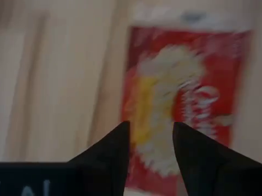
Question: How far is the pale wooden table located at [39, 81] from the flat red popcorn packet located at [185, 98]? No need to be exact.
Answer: approx. 16 centimetres

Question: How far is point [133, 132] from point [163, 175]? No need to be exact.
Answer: approx. 5 centimetres

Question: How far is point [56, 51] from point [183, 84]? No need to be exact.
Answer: approx. 14 centimetres

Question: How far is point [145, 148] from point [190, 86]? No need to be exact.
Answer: approx. 7 centimetres

